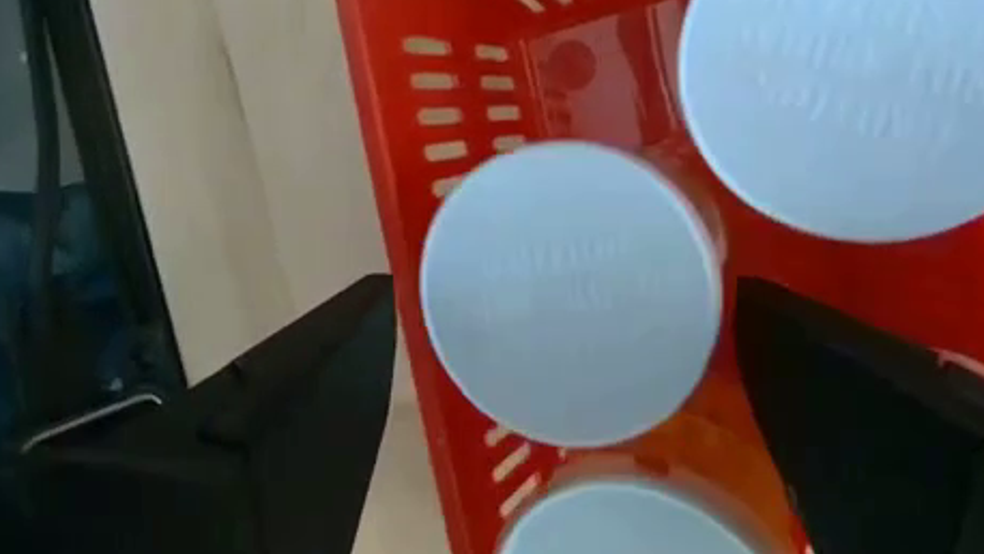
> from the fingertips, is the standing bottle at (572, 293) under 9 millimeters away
no
